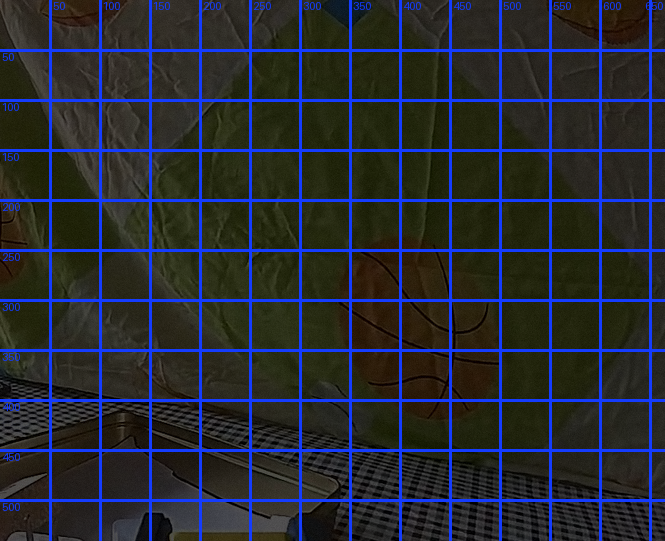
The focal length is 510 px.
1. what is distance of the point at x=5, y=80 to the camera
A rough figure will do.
53 cm
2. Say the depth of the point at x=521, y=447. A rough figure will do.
44 cm
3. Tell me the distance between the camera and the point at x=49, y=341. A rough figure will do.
52 cm
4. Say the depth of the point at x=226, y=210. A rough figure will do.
47 cm
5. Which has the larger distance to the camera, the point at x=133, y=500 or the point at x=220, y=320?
the point at x=220, y=320
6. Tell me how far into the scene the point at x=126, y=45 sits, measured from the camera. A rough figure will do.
49 cm
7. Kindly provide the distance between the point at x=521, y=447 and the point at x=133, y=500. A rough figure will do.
35 cm
